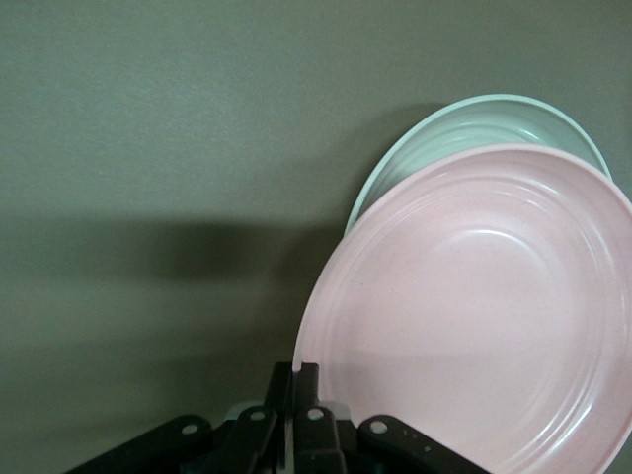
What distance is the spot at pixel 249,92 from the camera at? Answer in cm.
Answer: 19.0 centimeters
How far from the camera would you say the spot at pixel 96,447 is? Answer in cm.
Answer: 19.4 centimeters
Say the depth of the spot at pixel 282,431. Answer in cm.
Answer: 12.9 centimeters
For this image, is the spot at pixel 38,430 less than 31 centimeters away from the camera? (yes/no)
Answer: Yes
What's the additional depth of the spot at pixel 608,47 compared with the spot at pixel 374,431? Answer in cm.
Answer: 14.7 centimeters
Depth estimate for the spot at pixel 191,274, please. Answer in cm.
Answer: 19.5 centimeters
